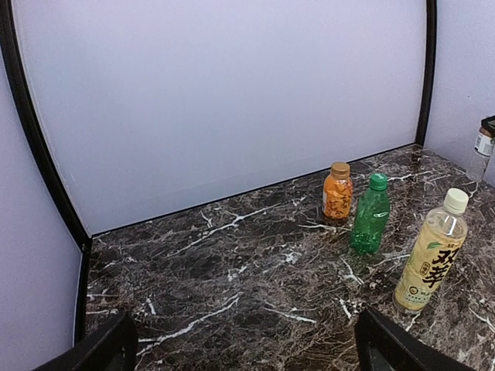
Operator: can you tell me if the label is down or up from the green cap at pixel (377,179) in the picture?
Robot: down
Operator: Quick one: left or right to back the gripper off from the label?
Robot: left
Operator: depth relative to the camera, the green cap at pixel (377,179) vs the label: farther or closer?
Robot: farther
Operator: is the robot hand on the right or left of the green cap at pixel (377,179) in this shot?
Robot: left
